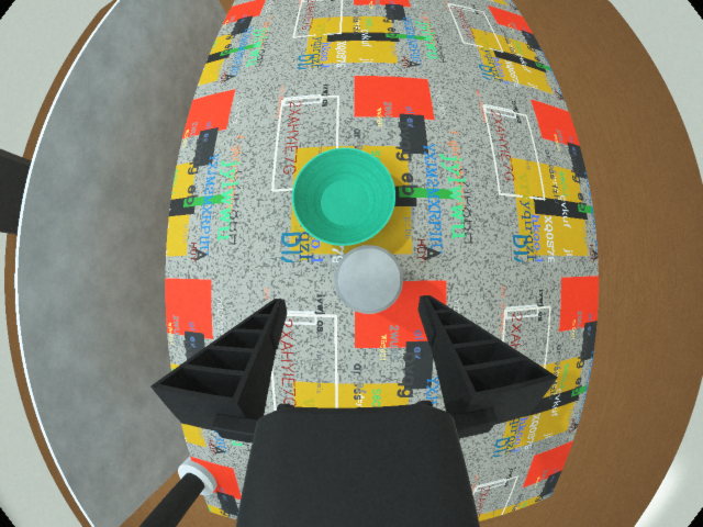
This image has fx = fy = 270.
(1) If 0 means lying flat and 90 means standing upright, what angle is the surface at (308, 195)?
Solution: 49 deg.
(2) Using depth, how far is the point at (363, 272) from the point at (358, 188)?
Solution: 0.165 m.
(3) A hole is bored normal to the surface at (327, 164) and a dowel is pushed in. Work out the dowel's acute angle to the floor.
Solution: 39 deg.
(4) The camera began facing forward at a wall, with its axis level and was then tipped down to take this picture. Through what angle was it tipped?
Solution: 86 deg.
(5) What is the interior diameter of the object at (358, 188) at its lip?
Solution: 0.136 m.
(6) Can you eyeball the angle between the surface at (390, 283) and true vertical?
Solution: 90 deg.
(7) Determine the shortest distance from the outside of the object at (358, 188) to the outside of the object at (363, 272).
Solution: 0.011 m.
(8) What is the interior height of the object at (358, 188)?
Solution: 0.039 m.
